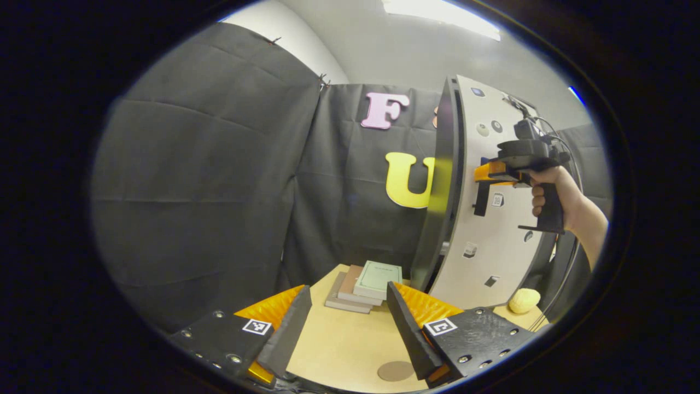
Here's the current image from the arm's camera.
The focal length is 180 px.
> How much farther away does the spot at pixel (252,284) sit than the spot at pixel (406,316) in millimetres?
Just about 679 mm.
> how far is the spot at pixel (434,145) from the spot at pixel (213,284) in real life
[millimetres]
About 1451 mm.
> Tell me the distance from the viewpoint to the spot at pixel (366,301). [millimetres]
Roughly 541 mm.
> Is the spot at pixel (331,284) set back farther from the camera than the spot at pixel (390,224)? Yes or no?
No
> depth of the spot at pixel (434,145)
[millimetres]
Close to 881 mm.
